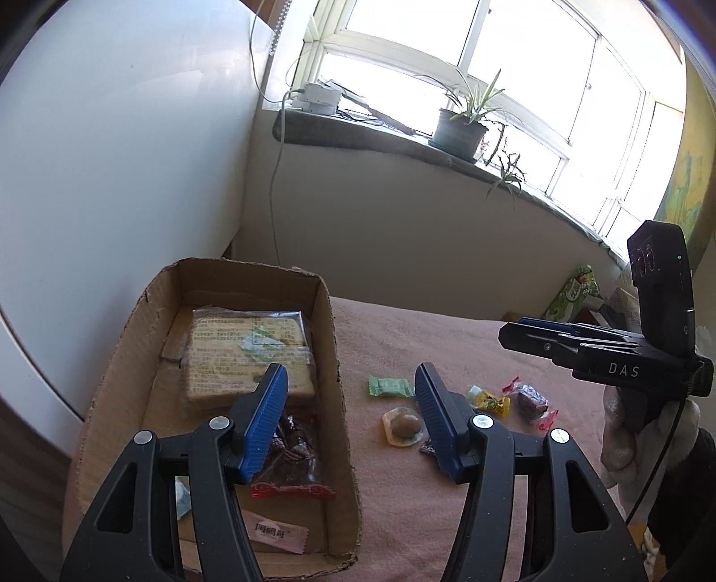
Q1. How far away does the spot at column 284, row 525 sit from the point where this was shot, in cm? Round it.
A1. As far as I can tell, the spot at column 284, row 525 is 14 cm from the camera.

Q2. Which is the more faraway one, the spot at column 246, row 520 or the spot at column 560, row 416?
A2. Seen from the camera, of the spot at column 246, row 520 and the spot at column 560, row 416 the further one is the spot at column 560, row 416.

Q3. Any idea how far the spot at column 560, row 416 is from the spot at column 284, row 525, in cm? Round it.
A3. As the crow flies, the spot at column 560, row 416 to the spot at column 284, row 525 is 37 cm.

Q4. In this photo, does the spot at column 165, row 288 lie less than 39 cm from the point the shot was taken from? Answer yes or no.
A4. yes

